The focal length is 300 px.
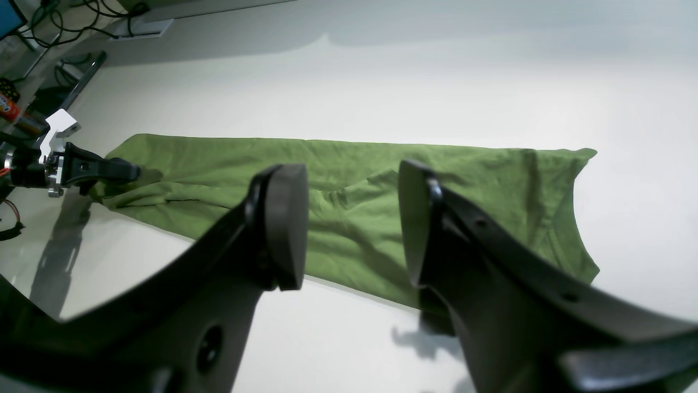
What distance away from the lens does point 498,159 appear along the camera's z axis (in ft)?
1.095

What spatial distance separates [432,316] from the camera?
0.301 metres

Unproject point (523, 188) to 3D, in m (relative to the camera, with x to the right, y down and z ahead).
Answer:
(0.181, -0.009, 0.310)

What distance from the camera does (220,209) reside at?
399 mm

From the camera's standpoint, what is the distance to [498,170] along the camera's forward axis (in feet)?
1.080

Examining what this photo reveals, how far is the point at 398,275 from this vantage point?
31.4 centimetres

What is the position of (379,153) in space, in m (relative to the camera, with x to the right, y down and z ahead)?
(0.038, -0.056, 0.387)

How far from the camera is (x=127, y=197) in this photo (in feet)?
1.445

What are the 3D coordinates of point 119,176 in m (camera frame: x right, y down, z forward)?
(-0.333, -0.030, 0.428)

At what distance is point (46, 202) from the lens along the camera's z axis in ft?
1.624

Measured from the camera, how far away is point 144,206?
17.20 inches

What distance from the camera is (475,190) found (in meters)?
0.328
